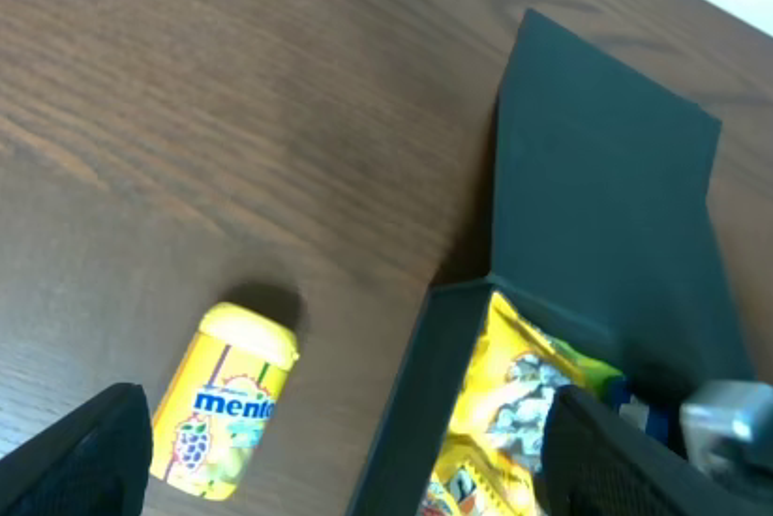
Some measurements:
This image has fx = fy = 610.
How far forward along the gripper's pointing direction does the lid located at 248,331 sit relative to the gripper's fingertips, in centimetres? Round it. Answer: Ignoring sideways offset, the lid located at 248,331 is ahead of the fingertips along the tool axis by 18 cm.
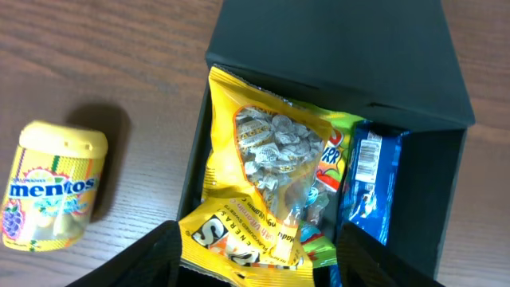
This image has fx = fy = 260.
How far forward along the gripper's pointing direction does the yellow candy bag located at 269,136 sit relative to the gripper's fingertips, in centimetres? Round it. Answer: Ignoring sideways offset, the yellow candy bag located at 269,136 is ahead of the fingertips along the tool axis by 9 cm.
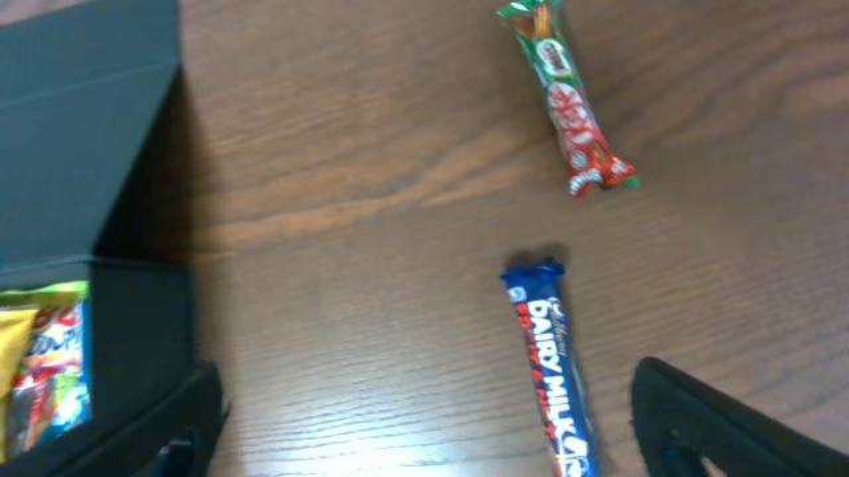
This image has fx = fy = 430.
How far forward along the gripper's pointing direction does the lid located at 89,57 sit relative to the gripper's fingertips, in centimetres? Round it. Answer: Ignoring sideways offset, the lid located at 89,57 is ahead of the fingertips along the tool axis by 31 cm.
